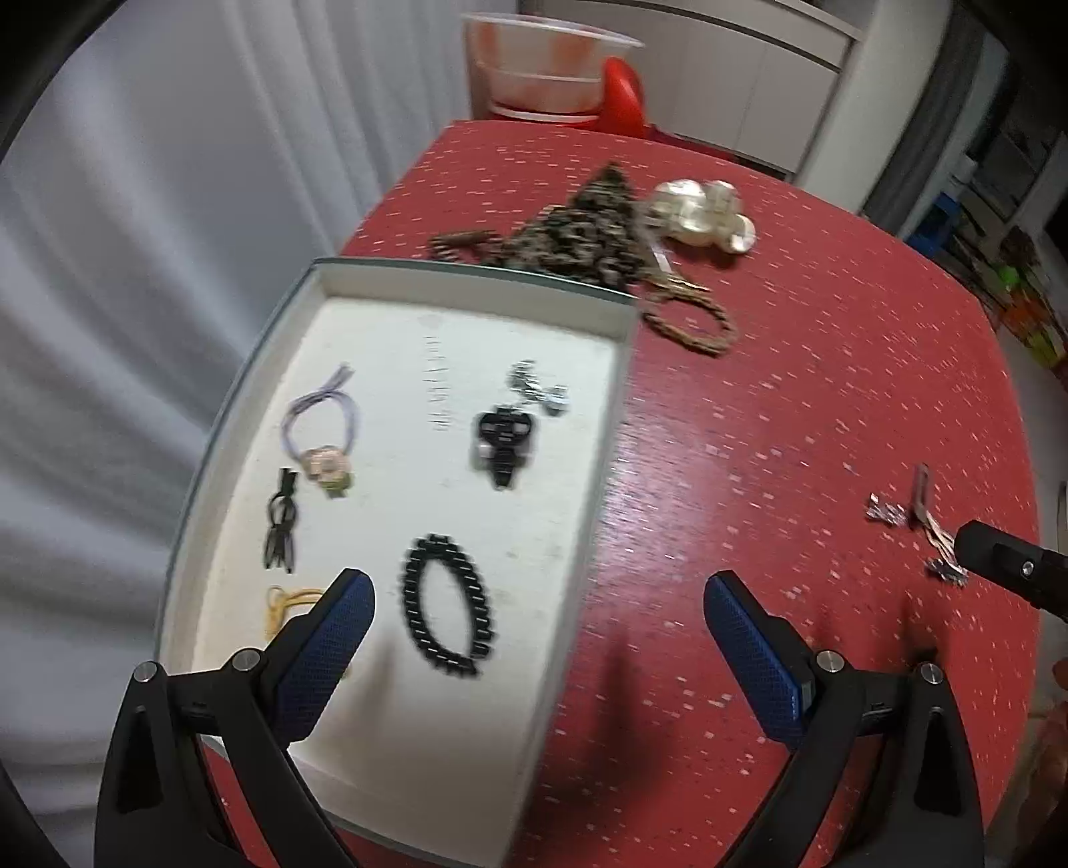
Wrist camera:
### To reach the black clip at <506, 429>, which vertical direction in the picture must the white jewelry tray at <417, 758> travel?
Up.

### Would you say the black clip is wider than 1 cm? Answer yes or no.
Yes.

